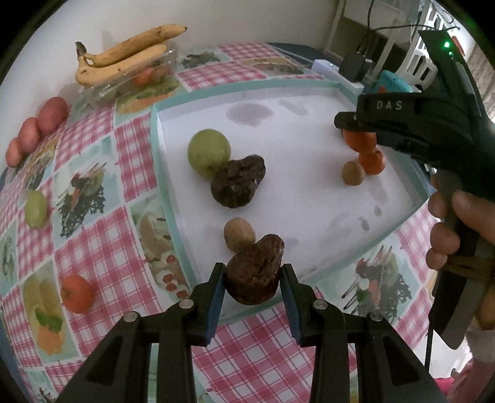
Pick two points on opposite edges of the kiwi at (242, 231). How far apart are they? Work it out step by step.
True span ≈ 2.3 cm
Edge pixels: (225, 241), (252, 226)
Span in pixels = √((252 − 225)² + (241 − 226)²) = 31 px
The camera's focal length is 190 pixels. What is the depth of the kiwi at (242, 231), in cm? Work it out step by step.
Depth = focal length × true span / span in pixels = 190 × 2.3 / 31 = 14.1 cm
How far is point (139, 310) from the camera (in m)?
0.130
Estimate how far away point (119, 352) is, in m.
0.046
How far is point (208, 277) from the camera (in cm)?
14.6
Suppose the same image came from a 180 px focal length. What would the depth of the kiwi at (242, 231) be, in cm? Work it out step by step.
Depth = focal length × true span / span in pixels = 180 × 2.3 / 31 = 13.4 cm
